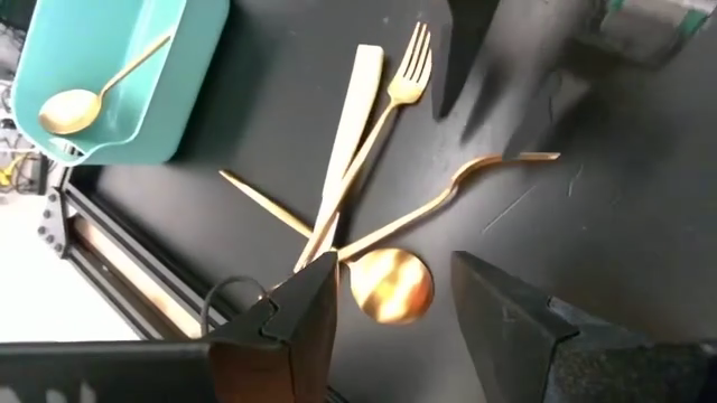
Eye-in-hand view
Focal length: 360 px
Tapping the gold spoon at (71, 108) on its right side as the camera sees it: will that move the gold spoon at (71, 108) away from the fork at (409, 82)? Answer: yes
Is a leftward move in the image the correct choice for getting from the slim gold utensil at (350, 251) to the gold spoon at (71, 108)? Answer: yes
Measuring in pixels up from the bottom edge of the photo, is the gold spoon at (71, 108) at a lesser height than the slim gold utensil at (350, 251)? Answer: no
